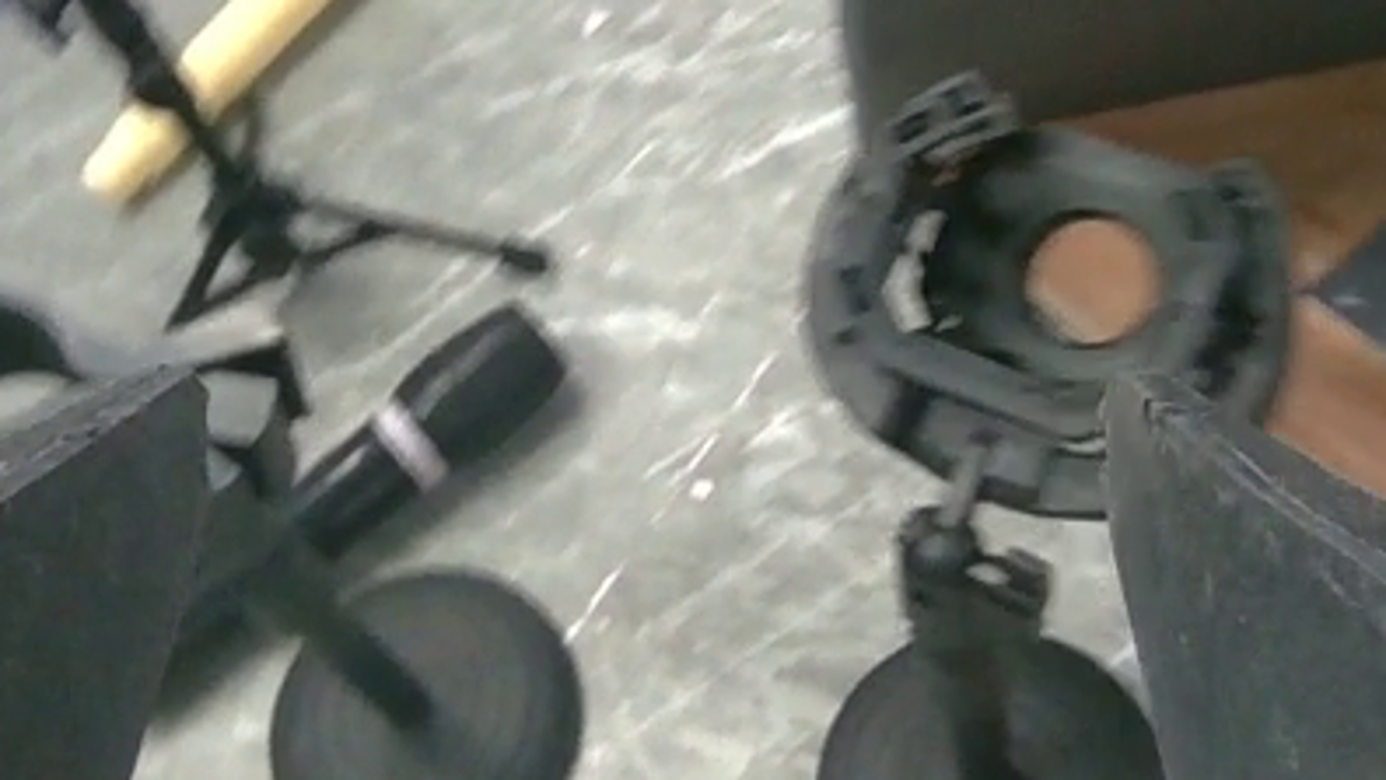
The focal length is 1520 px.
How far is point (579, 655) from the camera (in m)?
0.535
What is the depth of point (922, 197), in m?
0.346
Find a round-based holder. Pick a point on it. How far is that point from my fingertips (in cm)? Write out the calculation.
Where the fingertips would meet: at (644, 394), depth ≈ 14.9 cm
Round-based holder: at (432, 683), depth ≈ 53.2 cm
Ahead = object depth − fingertip depth = 53.2 − 14.9 = 38.3 cm
Right of the fingertips ≈ -8.9 cm
Down from the fingertips ≈ 15.0 cm
Distance = √(ahead² + right² + down²) = √(38.3² + (-8.9)² + 15.0²) = 42.1 cm
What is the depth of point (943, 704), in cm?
39.6
